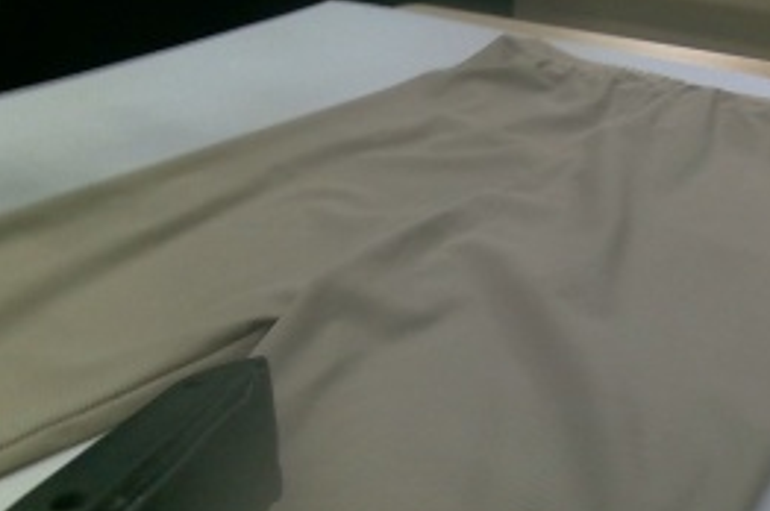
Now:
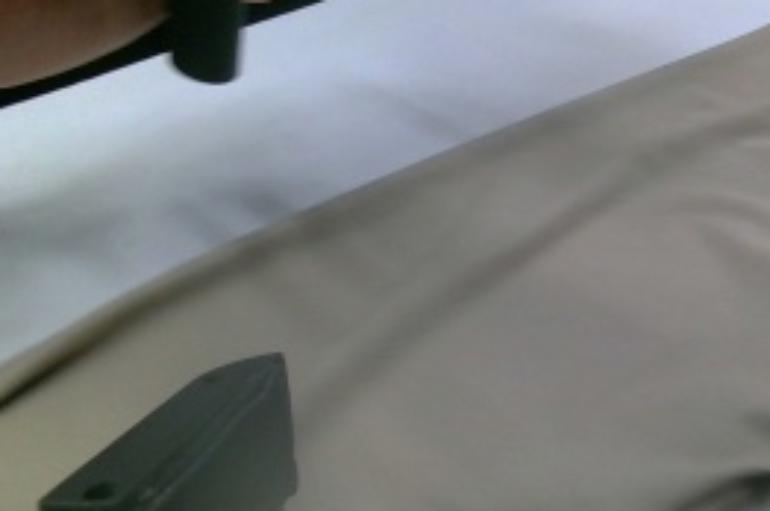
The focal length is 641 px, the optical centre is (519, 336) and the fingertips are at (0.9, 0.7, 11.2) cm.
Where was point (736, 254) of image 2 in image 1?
[322, 218]
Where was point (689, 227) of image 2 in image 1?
[297, 206]
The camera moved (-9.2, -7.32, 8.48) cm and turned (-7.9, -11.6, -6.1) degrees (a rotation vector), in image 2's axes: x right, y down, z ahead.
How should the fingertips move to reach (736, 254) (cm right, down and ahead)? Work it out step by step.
Same point in image 1: (322, 218)
Lens distortion: small
Without the rotation = (322, 218) rotated by (7.9, 11.6, 6.1) degrees = (471, 116)
Shift in x = 471 − 736 = -265 px
Pixels from centre = 471 − 519 = -48 px
Depth = (focal length × move right − pixels from centre × move ahead) / shift = (641 × (-9.2) − (-48) × 8.48) / (-265) = (-5897.2 − (-407.04)) / (-265) = -5490.16 / (-265) = 20.7 cm
Right of the camera = (x − centre x) × depth / focal length = (736 − 519) × 20.7 / 641 = 7.0 cm
Down from the camera = (y − centre y) × depth / focal length = (254 − 336) × 20.7 / 641 = -2.6 cm
Offset = (right, down, depth) − fingertips = (7.0, -2.6, 20.7) − (0.9, 0.7, 11.2) = (6.1, -3.3, 9.5) cm
Between the fingers? no
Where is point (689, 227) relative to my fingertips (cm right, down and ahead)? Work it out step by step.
Same point in image 1: (297, 206)
Lens distortion: small
Without the rotation = (297, 206) rotated by (7.9, 11.6, 6.1) degrees = (448, 103)
Shift in x = 448 − 689 = -241 px
Pixels from centre = 448 − 519 = -71 px
Depth = (focal length × move right − pixels from centre × move ahead) / shift = (641 × (-9.2) − (-71) × 8.48) / (-241) = (-5897.2 − (-602.08)) / (-241) = -5295.12 / (-241) = 22.0 cm
Right of the camera = (x − centre x) × depth / focal length = (689 − 519) × 22.0 / 641 = 5.8 cm
Down from the camera = (y − centre y) × depth / focal length = (227 − 336) × 22.0 / 641 = -3.7 cm
Offset = (right, down, depth) − fingertips = (5.8, -3.7, 22.0) − (0.9, 0.7, 11.2) = (4.9, -4.4, 10.8) cm
Between the fingers? no
